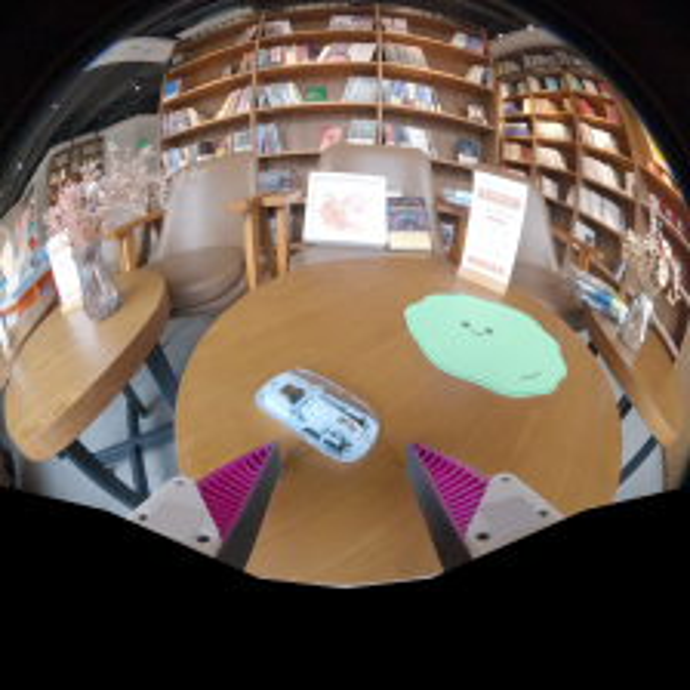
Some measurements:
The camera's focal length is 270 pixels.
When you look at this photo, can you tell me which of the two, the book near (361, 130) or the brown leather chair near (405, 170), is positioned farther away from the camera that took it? book
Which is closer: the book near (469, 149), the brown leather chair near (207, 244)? brown leather chair
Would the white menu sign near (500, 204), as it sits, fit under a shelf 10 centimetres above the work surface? no
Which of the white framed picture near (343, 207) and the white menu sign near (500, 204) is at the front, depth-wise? white menu sign
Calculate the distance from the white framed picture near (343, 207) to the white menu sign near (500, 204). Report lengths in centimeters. 64.4
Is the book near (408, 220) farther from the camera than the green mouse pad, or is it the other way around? book
